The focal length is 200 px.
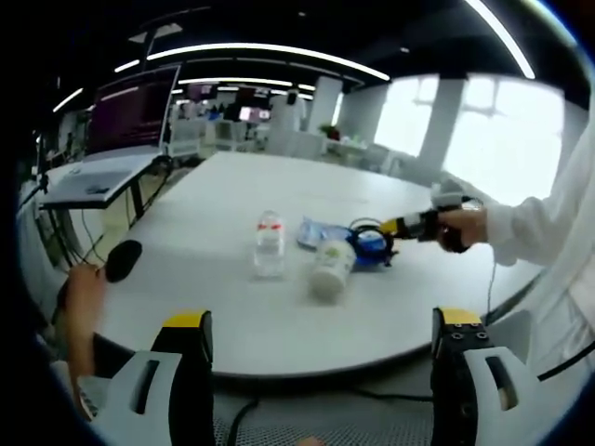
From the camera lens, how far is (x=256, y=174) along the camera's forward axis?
2.574 ft

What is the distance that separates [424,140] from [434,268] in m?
3.29

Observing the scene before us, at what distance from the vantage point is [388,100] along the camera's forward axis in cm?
373.0

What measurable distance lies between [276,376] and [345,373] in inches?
3.44

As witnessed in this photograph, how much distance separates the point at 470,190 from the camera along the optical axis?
6.702 ft

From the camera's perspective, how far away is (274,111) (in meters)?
2.40

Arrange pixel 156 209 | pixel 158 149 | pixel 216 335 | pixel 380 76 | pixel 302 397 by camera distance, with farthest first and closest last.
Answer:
pixel 380 76
pixel 156 209
pixel 158 149
pixel 216 335
pixel 302 397

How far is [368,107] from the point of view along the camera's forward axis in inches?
177.54

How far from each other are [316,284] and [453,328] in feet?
0.80

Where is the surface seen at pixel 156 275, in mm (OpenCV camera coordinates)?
(-274, 80, 247)

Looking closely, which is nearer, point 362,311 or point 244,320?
point 244,320

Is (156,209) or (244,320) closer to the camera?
(244,320)

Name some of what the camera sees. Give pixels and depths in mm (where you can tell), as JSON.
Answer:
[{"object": "dark monitor", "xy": [130, 116]}, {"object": "side desk", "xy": [88, 184]}, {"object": "big white table", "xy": [232, 307], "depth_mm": 252}]

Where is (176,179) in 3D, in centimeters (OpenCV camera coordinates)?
(-220.0, -75.7, 244.1)

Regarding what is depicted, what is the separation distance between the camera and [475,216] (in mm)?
265

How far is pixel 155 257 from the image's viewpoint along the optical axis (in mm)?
276

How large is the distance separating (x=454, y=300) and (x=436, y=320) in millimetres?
372

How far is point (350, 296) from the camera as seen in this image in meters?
0.32
